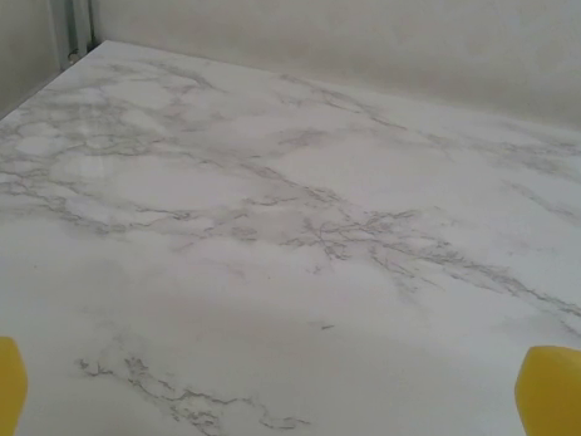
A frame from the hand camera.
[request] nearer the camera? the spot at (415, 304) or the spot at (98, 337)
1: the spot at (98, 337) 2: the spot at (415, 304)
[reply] 1: the spot at (98, 337)
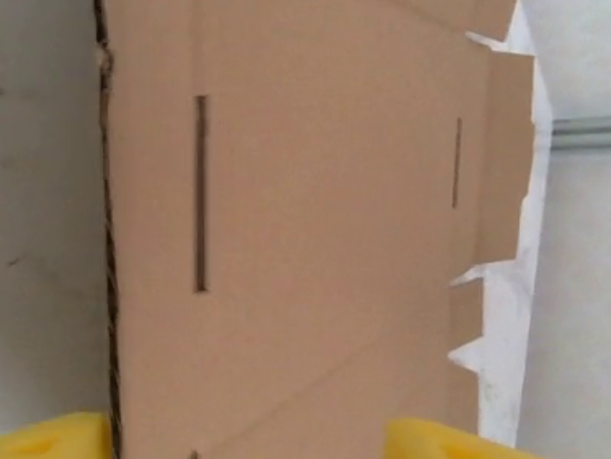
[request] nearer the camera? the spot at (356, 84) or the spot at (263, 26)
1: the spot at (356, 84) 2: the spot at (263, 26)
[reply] 2: the spot at (263, 26)
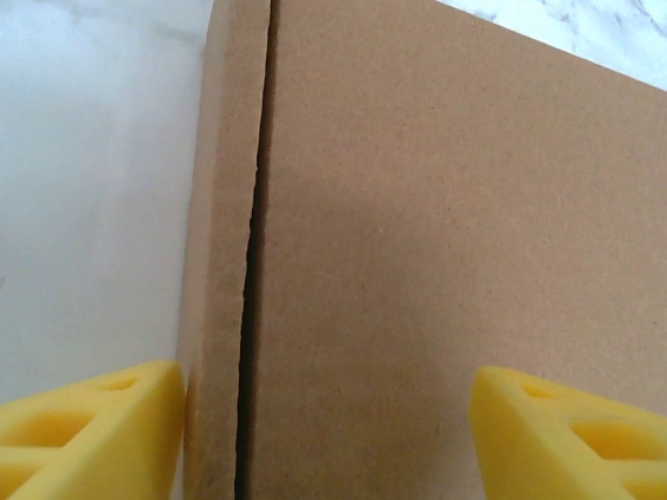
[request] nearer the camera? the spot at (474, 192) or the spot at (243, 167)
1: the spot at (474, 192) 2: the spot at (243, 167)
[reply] 2: the spot at (243, 167)
